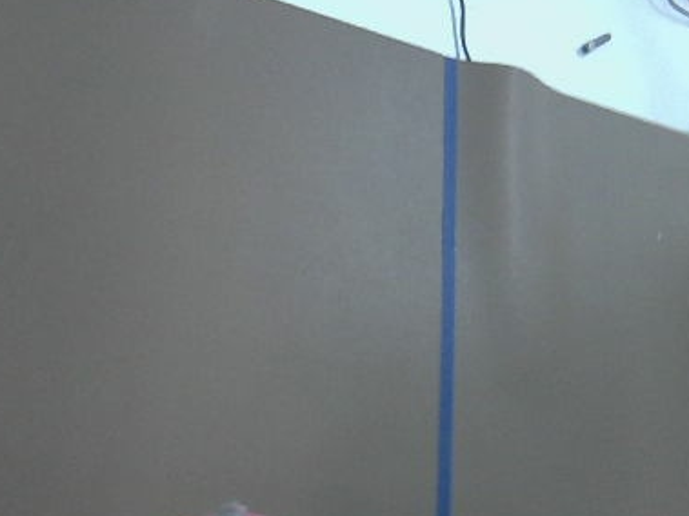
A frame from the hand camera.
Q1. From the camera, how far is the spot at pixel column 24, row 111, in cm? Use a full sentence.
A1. From the lens, the spot at pixel column 24, row 111 is about 49.2 centimetres away.

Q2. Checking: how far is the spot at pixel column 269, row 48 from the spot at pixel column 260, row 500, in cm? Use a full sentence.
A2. The estimated distance from the spot at pixel column 260, row 500 to the spot at pixel column 269, row 48 is 30.3 centimetres.

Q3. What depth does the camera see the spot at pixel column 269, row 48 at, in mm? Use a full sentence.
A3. The spot at pixel column 269, row 48 is at a depth of 587 millimetres.

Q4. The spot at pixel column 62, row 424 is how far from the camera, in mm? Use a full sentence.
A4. The camera is separated from the spot at pixel column 62, row 424 by 441 millimetres.

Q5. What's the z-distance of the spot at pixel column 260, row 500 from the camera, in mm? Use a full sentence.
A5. From the lens, the spot at pixel column 260, row 500 is about 478 millimetres away.

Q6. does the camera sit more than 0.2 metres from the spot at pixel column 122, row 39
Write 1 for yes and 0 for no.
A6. 1

